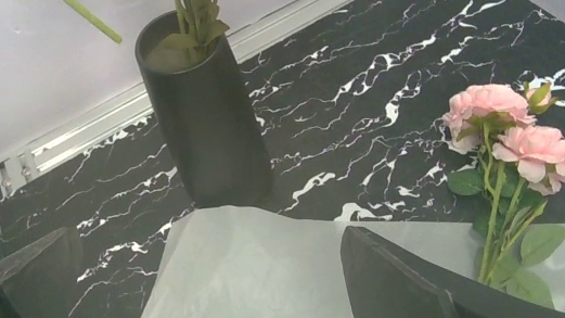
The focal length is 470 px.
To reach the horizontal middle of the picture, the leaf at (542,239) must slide left.
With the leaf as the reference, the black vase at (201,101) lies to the left in the picture.
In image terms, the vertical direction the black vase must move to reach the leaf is down.
